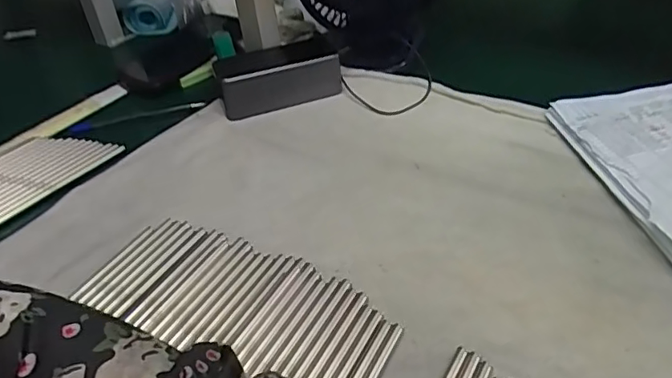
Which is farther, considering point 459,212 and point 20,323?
point 459,212

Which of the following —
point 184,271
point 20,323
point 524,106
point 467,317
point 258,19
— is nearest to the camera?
point 20,323

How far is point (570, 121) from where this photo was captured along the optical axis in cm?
51.5

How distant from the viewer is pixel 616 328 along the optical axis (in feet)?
1.139

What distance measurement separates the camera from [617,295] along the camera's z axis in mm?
367

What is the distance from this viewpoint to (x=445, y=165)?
499 millimetres

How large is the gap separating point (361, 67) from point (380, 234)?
0.286 metres

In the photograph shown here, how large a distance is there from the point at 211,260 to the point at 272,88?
23.5cm

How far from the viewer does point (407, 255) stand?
41.2 cm

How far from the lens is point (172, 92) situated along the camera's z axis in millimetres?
652

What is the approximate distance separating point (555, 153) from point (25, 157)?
52.9 centimetres

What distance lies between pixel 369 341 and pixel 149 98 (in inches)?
17.32

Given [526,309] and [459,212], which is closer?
[526,309]

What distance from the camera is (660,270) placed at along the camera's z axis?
38.1cm

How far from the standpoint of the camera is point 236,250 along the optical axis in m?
0.426

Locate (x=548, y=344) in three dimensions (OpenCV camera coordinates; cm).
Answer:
(13.1, 9.7, 34.2)

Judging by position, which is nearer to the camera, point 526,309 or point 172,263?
point 526,309

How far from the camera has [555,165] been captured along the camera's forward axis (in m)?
0.488

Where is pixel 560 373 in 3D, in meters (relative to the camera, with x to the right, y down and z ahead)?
(0.132, 0.109, 0.325)

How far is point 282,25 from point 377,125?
284mm

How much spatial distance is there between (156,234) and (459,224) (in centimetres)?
24.5

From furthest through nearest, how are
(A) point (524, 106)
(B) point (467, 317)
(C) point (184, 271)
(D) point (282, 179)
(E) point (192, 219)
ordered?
(A) point (524, 106)
(D) point (282, 179)
(E) point (192, 219)
(C) point (184, 271)
(B) point (467, 317)

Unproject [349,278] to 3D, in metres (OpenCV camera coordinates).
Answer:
(0.009, 0.064, 0.396)
